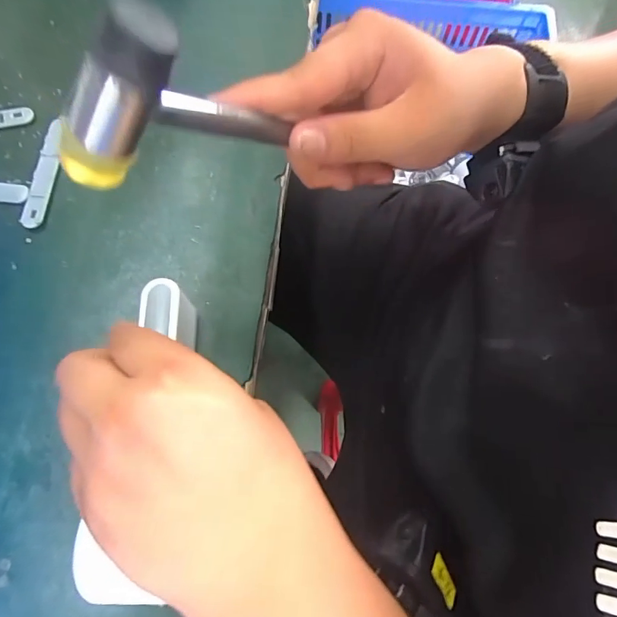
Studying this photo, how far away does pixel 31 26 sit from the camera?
36.5 centimetres

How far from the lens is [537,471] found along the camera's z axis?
0.660 ft

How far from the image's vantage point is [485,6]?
2.791 ft

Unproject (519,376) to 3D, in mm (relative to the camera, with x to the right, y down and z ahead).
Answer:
(117, 38, 239)

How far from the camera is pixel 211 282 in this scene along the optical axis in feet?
0.99

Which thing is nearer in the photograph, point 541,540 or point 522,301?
point 541,540

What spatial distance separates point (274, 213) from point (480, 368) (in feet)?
0.57

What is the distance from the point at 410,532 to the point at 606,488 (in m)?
0.09

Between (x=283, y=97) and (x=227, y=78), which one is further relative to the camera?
(x=227, y=78)

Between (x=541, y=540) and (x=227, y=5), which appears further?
(x=227, y=5)

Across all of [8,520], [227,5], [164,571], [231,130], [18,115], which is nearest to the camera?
[164,571]

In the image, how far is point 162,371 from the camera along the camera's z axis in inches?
7.03

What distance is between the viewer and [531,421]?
220 millimetres

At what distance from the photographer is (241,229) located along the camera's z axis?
1.031 feet

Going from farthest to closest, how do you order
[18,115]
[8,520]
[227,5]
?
[227,5] > [18,115] > [8,520]

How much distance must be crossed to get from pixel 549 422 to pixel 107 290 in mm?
277

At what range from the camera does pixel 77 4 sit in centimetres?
38.1

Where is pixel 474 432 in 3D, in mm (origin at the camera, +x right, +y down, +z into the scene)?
(93, 70, 243)

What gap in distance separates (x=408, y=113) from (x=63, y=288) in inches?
9.63

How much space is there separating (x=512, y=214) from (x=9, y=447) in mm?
340

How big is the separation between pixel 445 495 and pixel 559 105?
24.4 cm

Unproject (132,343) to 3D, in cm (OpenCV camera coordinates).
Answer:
(-8.2, 1.6, 20.1)

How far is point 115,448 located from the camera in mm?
171
